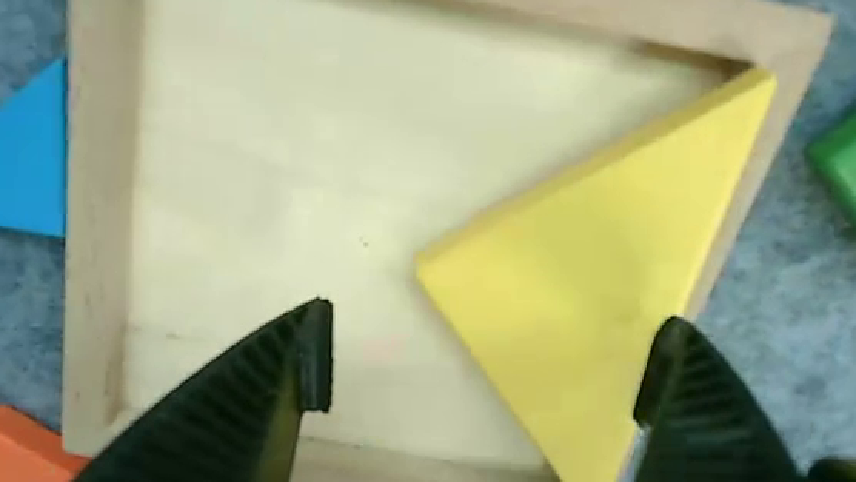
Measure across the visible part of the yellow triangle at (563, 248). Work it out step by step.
True size ≈ 4.3 cm
Endpoints: (480, 214), (689, 300)
Apparent size = √((689 − 480)² + (300 − 214)²) = 226 px
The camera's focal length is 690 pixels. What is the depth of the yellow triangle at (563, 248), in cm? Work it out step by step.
Depth = focal length × true size / apparent size = 690 × 4.3 / 226 = 13.1 cm
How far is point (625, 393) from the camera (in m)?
0.141
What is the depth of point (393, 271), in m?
0.140
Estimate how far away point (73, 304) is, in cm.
13.7
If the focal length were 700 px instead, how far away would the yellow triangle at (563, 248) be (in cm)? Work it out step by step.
Depth = focal length × true size / apparent size = 700 × 4.3 / 226 = 13.3 cm
